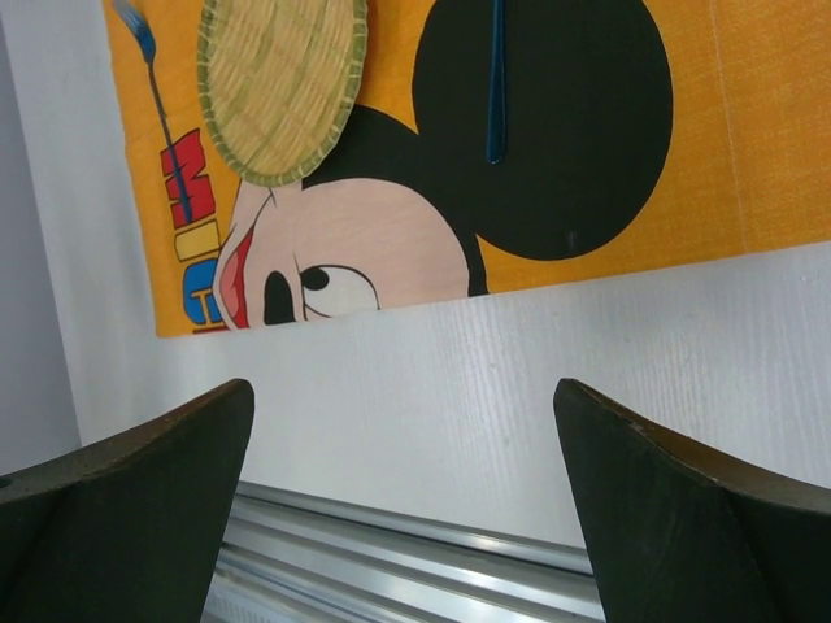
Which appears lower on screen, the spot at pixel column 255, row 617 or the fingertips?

the spot at pixel column 255, row 617

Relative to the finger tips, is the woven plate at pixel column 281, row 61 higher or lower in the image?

higher

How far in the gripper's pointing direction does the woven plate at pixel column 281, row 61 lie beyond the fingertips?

28.9 cm

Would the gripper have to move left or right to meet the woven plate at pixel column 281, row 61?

left

